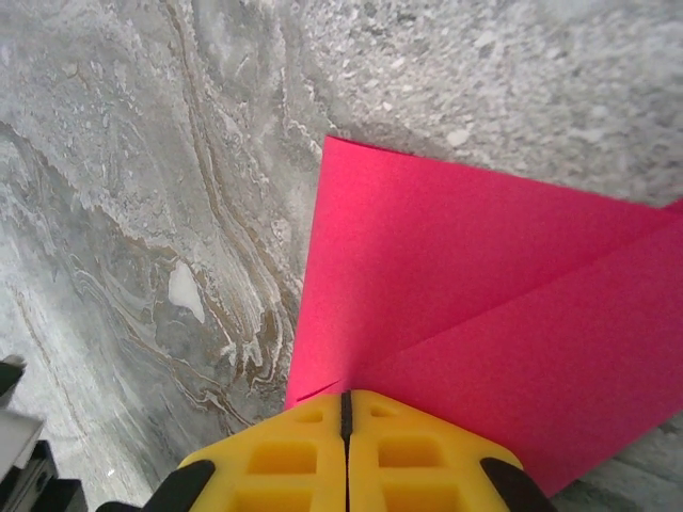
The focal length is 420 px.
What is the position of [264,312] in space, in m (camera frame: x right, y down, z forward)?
(-0.021, 0.015, 0.112)

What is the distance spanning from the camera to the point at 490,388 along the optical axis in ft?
0.24

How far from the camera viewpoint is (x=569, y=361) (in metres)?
0.06

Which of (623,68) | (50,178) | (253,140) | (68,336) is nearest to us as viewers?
(623,68)

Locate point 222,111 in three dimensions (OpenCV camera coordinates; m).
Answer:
(-0.031, -0.038, 0.109)

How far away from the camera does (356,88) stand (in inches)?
3.20

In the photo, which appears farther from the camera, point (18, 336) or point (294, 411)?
point (18, 336)

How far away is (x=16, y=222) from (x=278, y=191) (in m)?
0.23

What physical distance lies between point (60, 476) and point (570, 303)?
0.36m

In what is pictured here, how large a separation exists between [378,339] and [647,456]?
0.153ft

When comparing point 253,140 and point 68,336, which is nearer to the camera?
point 253,140

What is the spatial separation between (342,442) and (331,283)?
0.110 feet

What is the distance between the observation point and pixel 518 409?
7.0 cm

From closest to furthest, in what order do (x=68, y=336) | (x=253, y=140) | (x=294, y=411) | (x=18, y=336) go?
(x=294, y=411) → (x=253, y=140) → (x=68, y=336) → (x=18, y=336)

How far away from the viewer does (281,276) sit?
0.10 metres

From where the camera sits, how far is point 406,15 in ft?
0.24

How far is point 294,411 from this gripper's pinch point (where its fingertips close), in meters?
0.02

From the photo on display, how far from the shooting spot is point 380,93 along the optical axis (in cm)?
7.8

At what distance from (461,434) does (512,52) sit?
0.06m

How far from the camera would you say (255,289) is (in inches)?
4.43

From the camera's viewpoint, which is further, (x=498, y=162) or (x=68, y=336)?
(x=68, y=336)

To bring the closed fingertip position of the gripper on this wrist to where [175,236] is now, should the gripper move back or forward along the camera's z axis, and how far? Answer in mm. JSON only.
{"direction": "forward", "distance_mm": 41}

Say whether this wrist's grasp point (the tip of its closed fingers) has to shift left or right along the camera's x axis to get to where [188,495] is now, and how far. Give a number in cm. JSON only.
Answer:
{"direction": "left", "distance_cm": 2.2}

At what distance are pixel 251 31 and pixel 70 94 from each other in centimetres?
11.5

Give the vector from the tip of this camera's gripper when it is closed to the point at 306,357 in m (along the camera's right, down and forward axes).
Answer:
(-0.010, -0.011, 0.007)

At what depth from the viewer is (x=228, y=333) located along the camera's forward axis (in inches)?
4.91

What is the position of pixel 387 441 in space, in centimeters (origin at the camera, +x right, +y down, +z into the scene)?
(0.8, 3.1, 7.0)
